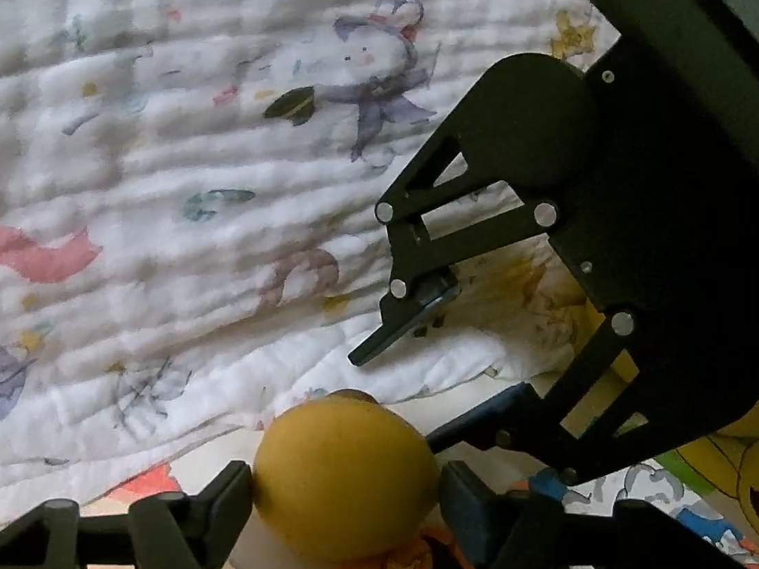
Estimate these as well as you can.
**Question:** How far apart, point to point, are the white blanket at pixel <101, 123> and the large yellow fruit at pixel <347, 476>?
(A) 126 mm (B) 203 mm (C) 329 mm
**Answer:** (A)

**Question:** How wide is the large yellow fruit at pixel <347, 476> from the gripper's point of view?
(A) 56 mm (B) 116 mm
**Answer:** (A)

